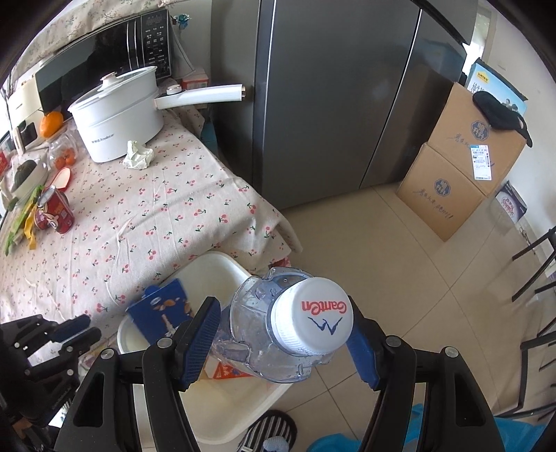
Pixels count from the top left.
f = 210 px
the spot at pixel [425, 102] depth from viewpoint: 508 mm.
the white bin located at [222, 271] distance from viewpoint: 324 mm.
more distant of the fridge located at [330, 97] / the spot at pixel [432, 164]: The spot at pixel [432, 164].
the spot at pixel [460, 231] depth from viewpoint: 788 mm.
